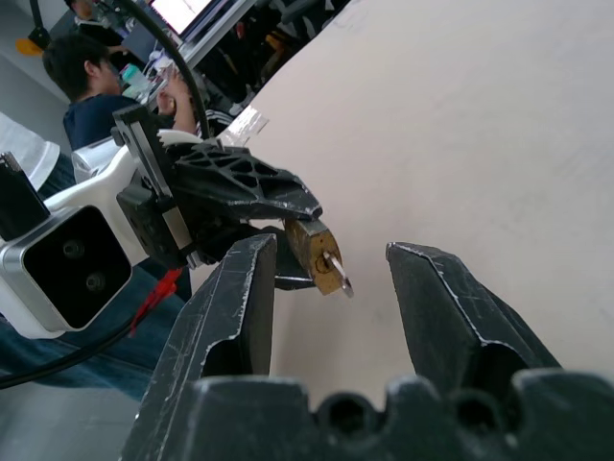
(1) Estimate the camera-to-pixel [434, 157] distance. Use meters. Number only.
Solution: 0.260
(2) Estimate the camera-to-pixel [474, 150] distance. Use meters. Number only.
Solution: 0.239
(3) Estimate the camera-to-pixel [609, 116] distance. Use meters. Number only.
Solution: 0.192
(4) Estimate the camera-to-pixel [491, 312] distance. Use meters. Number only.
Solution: 0.067
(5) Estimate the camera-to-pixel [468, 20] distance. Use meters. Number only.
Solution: 0.336
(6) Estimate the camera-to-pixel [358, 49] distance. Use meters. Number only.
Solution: 0.462
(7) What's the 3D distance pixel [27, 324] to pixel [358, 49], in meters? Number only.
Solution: 0.446
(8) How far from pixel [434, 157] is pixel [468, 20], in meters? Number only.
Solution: 0.168
